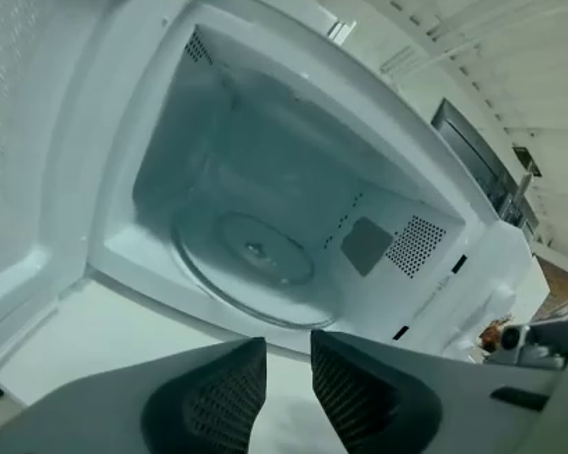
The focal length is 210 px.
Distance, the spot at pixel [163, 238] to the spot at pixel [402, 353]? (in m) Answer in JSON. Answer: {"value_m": 0.216}
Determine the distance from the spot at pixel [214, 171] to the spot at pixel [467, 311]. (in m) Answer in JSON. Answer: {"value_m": 0.435}
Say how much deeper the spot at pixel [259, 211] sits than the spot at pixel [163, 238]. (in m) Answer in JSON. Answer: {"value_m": 0.212}
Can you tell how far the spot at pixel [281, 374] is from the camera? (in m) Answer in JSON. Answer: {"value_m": 0.185}
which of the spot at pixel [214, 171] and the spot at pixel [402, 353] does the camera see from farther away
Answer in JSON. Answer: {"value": "spot at pixel [214, 171]"}
